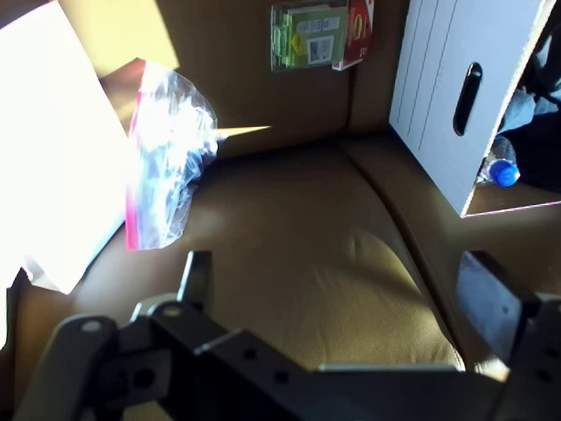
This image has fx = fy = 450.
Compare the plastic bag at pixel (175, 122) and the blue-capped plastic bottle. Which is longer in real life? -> The plastic bag
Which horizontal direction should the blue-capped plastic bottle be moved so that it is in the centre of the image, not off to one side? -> Left
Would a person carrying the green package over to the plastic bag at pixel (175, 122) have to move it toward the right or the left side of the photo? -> Left
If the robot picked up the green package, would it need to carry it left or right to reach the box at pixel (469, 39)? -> Right
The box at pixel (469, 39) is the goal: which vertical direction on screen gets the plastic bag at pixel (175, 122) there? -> Up
